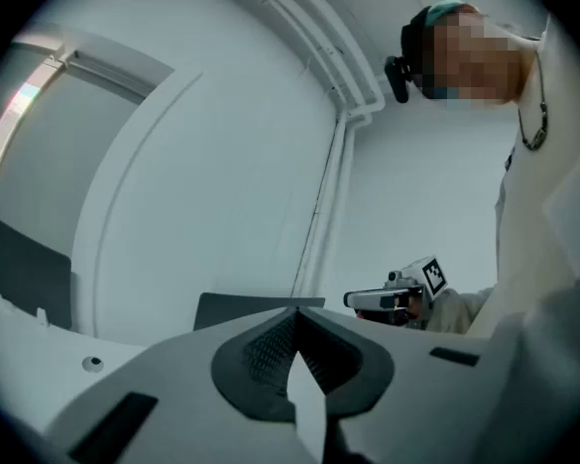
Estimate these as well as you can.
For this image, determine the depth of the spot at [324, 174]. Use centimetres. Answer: approx. 110 centimetres
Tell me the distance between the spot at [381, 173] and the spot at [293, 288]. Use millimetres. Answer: approx. 1111 millimetres
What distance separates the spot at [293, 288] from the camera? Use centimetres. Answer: approx. 92 centimetres
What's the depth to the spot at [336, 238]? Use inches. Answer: approx. 43 inches
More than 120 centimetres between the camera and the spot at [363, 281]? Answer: no
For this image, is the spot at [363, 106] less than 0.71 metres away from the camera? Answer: no
